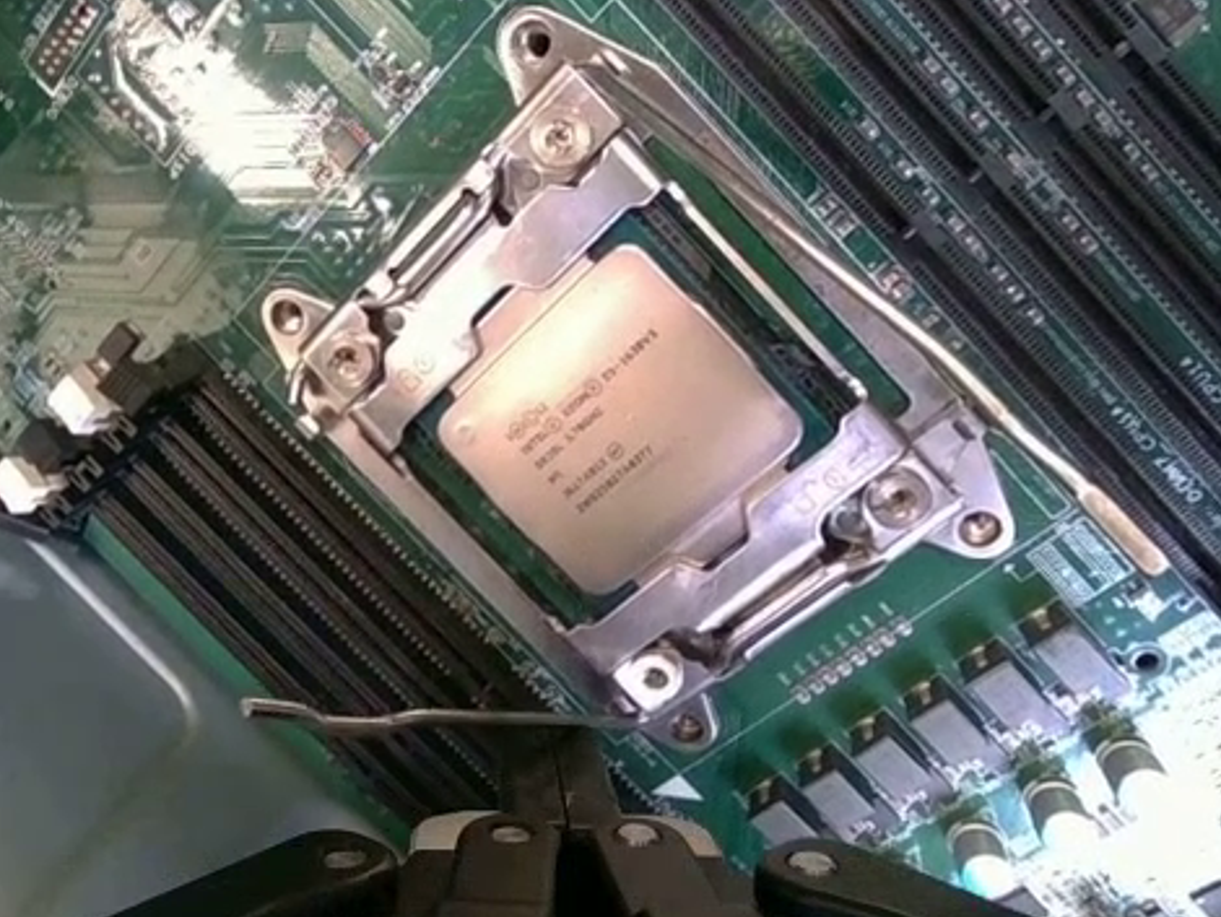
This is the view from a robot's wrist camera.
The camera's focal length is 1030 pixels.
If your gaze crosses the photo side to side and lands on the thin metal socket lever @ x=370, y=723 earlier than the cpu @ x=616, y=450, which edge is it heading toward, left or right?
right
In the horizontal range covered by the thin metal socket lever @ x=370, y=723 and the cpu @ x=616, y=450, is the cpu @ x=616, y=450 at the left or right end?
right
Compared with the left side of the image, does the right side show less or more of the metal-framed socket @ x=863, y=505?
more
